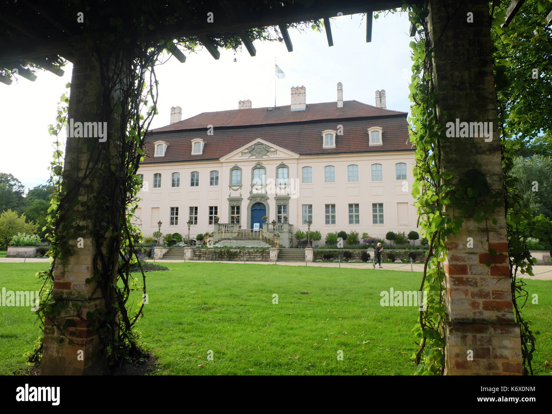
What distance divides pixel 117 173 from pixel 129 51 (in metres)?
1.32

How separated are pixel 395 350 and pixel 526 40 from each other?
6.66 metres

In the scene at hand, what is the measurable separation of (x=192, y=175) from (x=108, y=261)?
27.9 m

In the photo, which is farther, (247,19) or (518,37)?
(518,37)

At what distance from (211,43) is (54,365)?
357cm

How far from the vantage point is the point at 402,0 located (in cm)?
278

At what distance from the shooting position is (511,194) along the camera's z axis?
2.65 metres

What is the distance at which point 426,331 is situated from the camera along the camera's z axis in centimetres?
262

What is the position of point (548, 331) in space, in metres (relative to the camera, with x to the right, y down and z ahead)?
(4.28, 1.96, 4.91)

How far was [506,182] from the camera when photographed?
255 cm

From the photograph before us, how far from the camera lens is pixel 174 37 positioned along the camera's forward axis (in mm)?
3271

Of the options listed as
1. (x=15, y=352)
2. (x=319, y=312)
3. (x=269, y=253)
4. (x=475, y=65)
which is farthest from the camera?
(x=269, y=253)

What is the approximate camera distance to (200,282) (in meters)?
9.65

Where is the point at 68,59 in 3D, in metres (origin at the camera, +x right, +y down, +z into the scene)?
(-2.28, -1.62, 3.43)

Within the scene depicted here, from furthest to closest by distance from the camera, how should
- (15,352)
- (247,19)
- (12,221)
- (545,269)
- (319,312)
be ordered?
(12,221)
(545,269)
(319,312)
(15,352)
(247,19)

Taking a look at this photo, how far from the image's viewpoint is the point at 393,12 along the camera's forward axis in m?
3.02

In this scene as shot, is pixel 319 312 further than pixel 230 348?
Yes

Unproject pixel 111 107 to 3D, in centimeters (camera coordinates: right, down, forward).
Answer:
(-166, -101, 316)

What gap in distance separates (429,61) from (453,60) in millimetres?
252

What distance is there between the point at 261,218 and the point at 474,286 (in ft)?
85.1

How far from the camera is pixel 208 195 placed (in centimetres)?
2934

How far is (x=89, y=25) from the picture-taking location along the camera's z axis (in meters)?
3.04

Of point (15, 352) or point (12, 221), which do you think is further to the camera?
point (12, 221)
